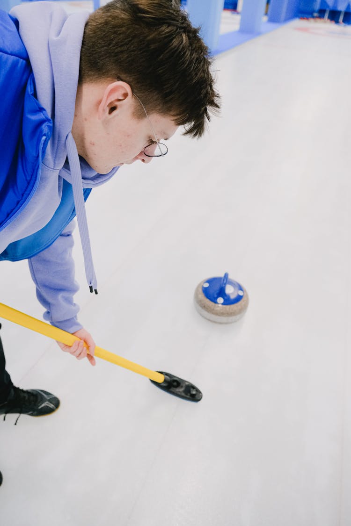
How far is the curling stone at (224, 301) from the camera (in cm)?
138.7
